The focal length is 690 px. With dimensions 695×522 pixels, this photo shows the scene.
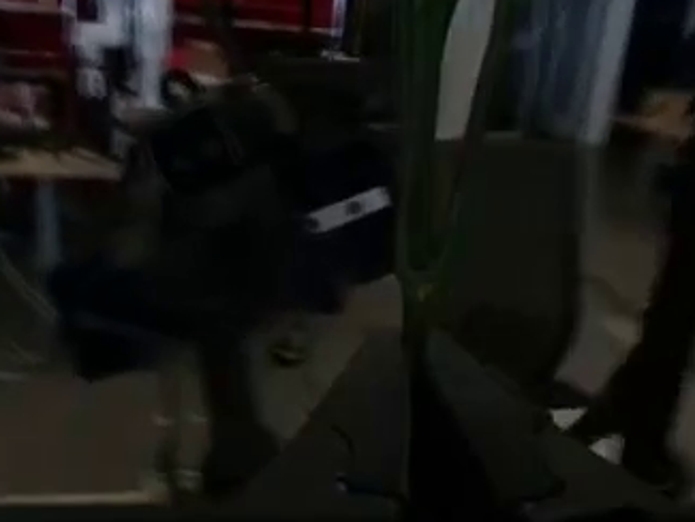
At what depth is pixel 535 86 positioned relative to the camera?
17.276 ft

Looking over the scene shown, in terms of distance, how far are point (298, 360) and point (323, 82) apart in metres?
2.569

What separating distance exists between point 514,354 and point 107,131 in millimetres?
1798

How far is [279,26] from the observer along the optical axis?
409.6cm

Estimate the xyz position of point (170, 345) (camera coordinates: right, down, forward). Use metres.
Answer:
(-0.079, 0.037, 0.310)

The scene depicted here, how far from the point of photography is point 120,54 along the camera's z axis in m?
2.402

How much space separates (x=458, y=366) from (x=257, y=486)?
1.48 inches

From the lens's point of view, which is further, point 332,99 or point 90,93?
point 90,93

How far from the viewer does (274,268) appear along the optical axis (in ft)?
0.959

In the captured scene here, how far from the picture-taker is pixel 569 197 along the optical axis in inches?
61.81

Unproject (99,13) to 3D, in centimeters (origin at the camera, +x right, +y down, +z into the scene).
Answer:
(-84.2, -84.0, 233.4)

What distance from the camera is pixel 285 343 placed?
3002mm

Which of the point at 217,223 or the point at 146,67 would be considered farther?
the point at 146,67

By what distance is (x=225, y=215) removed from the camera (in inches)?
11.22

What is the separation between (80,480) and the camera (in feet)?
6.696

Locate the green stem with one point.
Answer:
[418,294]

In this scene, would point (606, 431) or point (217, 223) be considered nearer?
point (217, 223)

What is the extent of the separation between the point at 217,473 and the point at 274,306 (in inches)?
12.24
